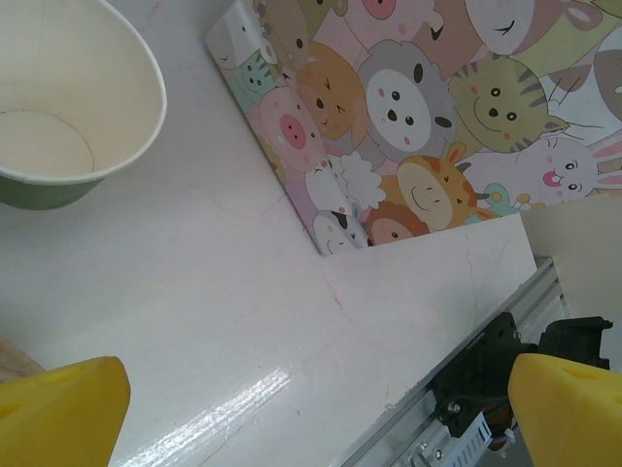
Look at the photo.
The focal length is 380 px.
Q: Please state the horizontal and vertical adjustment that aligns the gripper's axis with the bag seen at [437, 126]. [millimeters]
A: Aiming the tool tip at the bag seen at [437, 126] without moving forward requires 72 mm right and 31 mm up.
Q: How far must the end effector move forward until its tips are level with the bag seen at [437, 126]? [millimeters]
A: The along-axis distance from the fingertips to the bag seen at [437, 126] works out to 161 mm.
